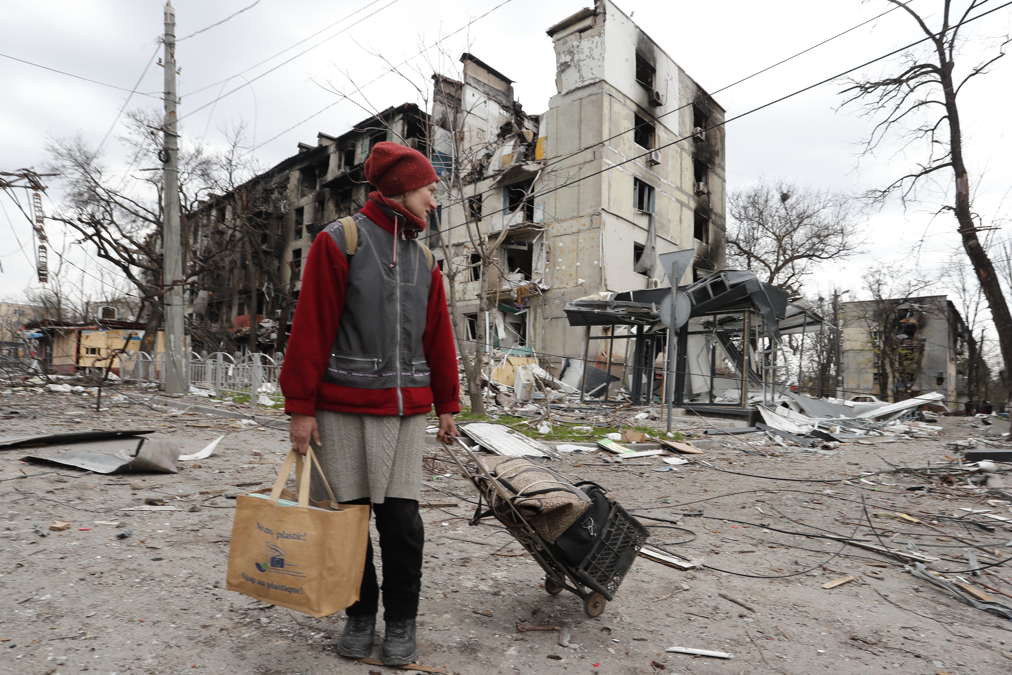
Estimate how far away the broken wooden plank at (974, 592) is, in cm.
318.9
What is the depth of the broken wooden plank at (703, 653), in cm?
239.6
